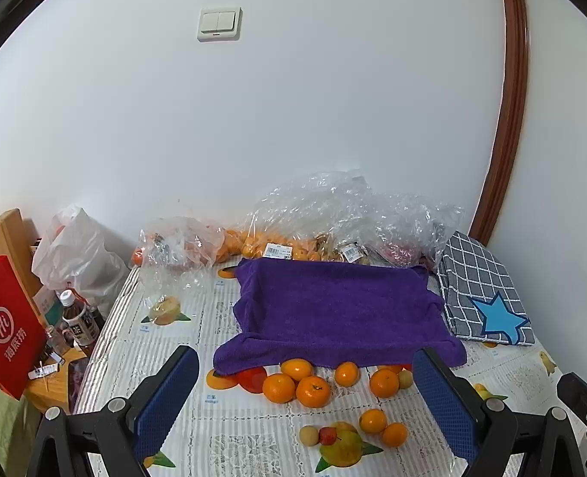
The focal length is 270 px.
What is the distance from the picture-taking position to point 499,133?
0.577 metres

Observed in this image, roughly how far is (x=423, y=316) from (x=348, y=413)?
0.815ft

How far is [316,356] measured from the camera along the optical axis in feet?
1.104

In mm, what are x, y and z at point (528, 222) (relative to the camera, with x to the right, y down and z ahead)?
(660, -74, 527)

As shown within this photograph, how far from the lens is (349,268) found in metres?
0.517

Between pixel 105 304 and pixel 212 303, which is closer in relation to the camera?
pixel 212 303

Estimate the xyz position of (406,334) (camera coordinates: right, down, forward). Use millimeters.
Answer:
(193, 160, 401)

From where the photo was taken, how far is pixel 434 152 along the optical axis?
0.616 metres

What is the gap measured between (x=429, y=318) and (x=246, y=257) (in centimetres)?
39.1

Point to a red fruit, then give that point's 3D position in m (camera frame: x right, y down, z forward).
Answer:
(252, 379), at (-0.057, 0.186, 0.314)

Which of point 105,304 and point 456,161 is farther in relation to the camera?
point 456,161

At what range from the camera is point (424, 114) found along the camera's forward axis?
565mm

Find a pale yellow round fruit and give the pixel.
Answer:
(309, 435)

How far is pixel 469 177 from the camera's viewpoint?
65.7 cm

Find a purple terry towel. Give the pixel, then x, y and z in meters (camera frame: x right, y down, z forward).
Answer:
(336, 310), at (0.074, 0.125, 0.443)

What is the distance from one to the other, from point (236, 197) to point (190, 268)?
0.220 m

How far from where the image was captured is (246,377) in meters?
0.315

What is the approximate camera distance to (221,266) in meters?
0.537

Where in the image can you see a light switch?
[219, 22]

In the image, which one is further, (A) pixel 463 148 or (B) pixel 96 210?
(A) pixel 463 148

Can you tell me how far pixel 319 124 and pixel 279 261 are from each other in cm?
32.0
